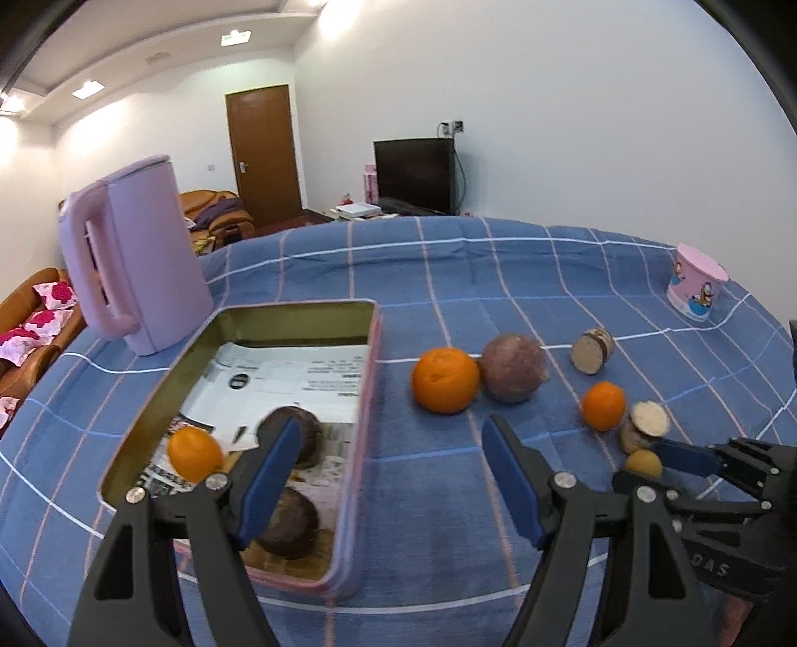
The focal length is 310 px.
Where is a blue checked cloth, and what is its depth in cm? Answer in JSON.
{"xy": [449, 569], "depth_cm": 11.5}
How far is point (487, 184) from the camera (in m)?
1.362
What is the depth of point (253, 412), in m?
0.203
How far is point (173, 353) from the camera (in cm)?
27.6
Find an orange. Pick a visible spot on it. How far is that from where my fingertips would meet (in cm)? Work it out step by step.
Where the fingertips would meet: pixel (389, 419), depth ≈ 13.1 cm
Orange: pixel (447, 374), depth ≈ 18.6 cm
Forward = object depth - fingertip depth = 18.6 - 13.1 = 5.5 cm
Right of the fingertips ≈ 3.6 cm
Down from the fingertips ≈ -1.4 cm
Distance = sqrt(forward^2 + right^2 + down^2) = sqrt(5.5^2 + 3.6^2 + (-1.4)^2) = 6.7 cm
